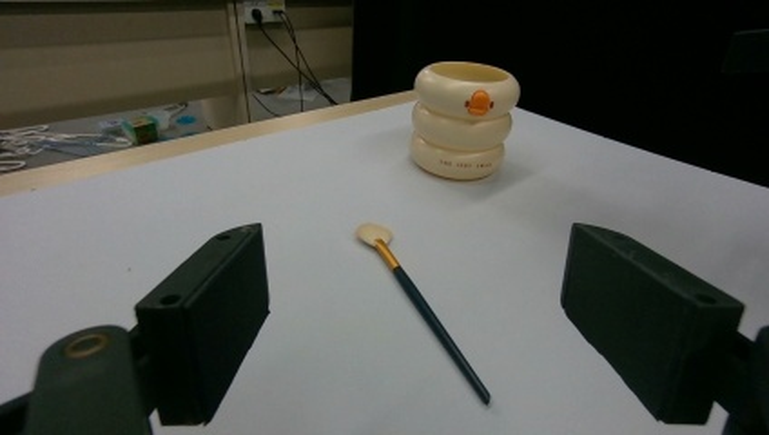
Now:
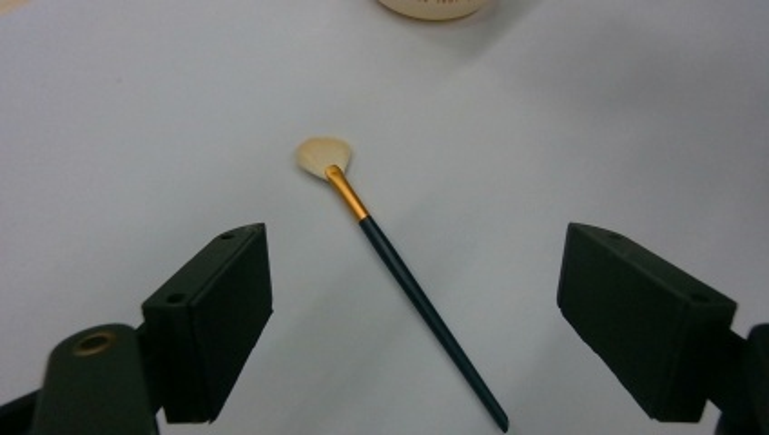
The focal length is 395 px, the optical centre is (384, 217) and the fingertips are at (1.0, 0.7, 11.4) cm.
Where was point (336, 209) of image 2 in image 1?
[377, 263]
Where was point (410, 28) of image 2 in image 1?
[440, 182]
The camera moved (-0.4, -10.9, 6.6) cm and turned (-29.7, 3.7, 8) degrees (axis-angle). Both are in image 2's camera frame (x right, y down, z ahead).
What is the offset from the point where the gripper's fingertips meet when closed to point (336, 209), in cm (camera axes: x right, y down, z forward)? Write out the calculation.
Match in image 1: (377, 263)
Lens distortion: small
Without the rotation = (377, 263) rotated by (29.7, -3.7, -8) degrees = (341, 52)
Parallax in y = 52 − 209 = -157 px
Pixels from centre = 52 − 217 = -165 px
Depth = (focal length × move down − pixels from centre × move ahead) / parallax = (395 × (-10.9) − (-165) × 6.6) / (-157) = (-4305.5 − (-1089)) / (-157) = -3216.5 / (-157) = 20.5 cm
Right of the camera = (x − centre x) × depth / focal length = (336 − 384) × 20.5 / 395 = -2.5 cm
Down from the camera = (y − centre y) × depth / focal length = (209 − 217) × 20.5 / 395 = -0.4 cm
Offset = (right, down, depth) − fingertips = (-2.5, -0.4, 20.5) − (1.0, 0.7, 11.4) = (-3.5, -1.1, 9.1) cm
If I closed now, would that point be between the fingertips? no
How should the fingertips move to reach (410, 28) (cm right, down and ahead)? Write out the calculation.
Match in image 1: (440, 182)
Lens distortion: small
Without the rotation = (440, 182) rotated by (29.7, -3.7, -8) degrees = (400, -63)
Parallax in y = -63 − 28 = -91 px
Pixels from centre = -63 − 217 = -280 px
Depth = (focal length × move down − pixels from centre × move ahead) / parallax = (395 × (-10.9) − (-280) × 6.6) / (-91) = (-4305.5 − (-1848)) / (-91) = -2457.5 / (-91) = 27.0 cm
Right of the camera ≈ 1.8 cm
Down from the camera ≈ -13.1 cm
Offset = (right, down, depth) − fingertips = (1.8, -13.1, 27.0) − (1.0, 0.7, 11.4) = (0.8, -13.8, 15.6) cm
If I closed now, would that point be between the fingertips? no
